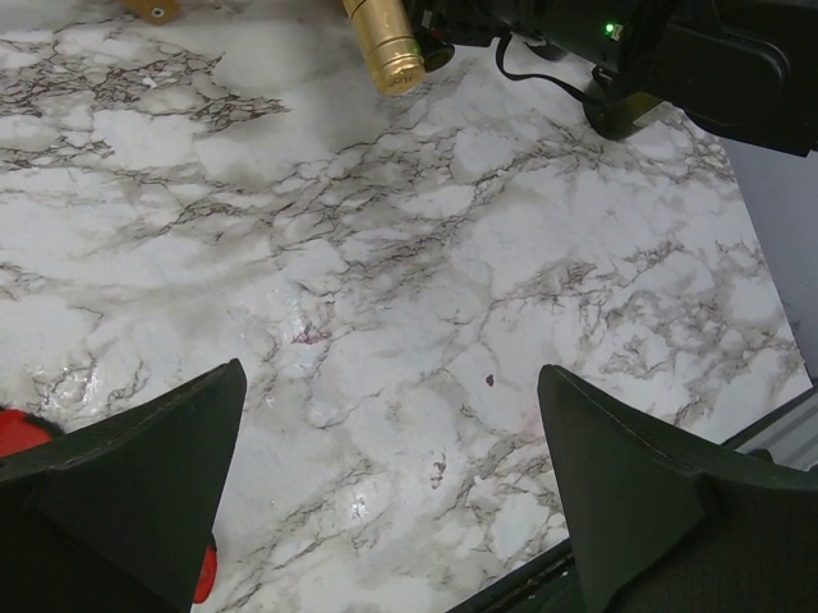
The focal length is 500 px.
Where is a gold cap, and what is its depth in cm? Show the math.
Location: (390, 47)
Edges: (362, 50), (410, 33)
Size in the image = sqrt((410 - 362)**2 + (50 - 33)**2) = 51 px
Actual size ~ 2.5 cm
Distance from the camera = focal length * actual size / size in the image = 500 * 2.5 / 51 = 24.5 cm
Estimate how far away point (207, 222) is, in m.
0.33
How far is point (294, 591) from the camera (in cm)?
30.3
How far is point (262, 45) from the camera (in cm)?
37.2
